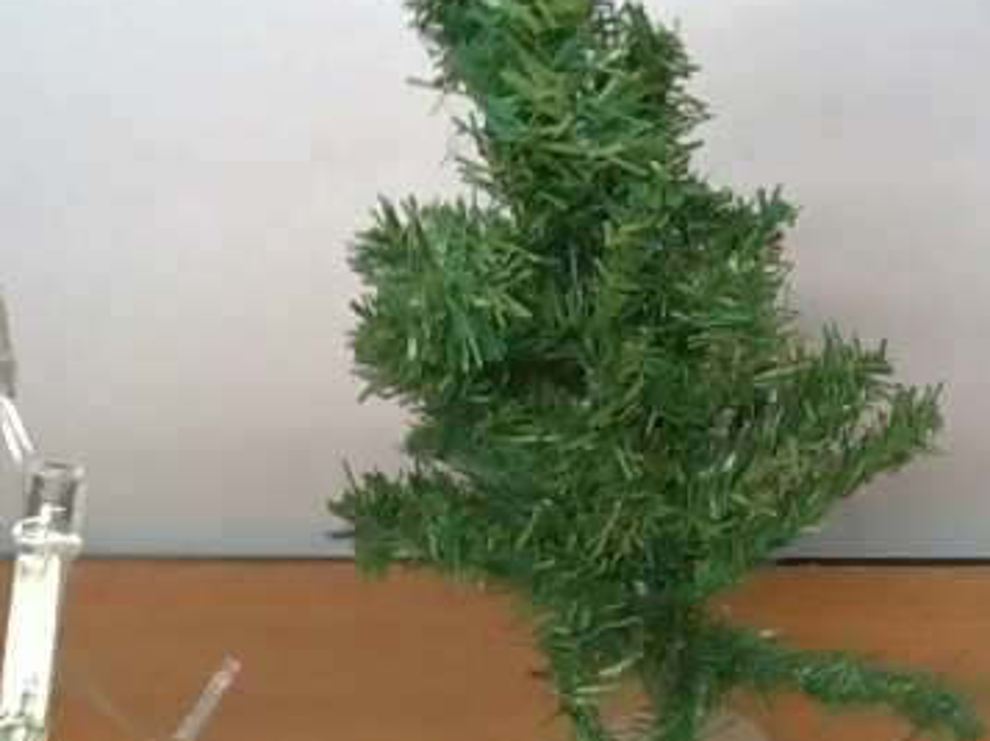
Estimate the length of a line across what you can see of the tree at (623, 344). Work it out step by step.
True size ≈ 17.4 cm
Opposite edges: (345, 520), (784, 243)
Size in the image = sqrt((784 - 345)^2 + (520 - 243)^2) = 519 px
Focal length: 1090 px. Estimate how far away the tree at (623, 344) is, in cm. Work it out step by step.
Distance from the camera = focal length * true size / size in the image = 1090 * 17.4 / 519 = 36.5 cm
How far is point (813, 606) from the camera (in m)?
0.665
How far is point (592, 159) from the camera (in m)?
0.320
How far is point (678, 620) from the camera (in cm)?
42.8
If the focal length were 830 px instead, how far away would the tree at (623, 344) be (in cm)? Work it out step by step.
Distance from the camera = focal length * true size / size in the image = 830 * 17.4 / 519 = 27.8 cm
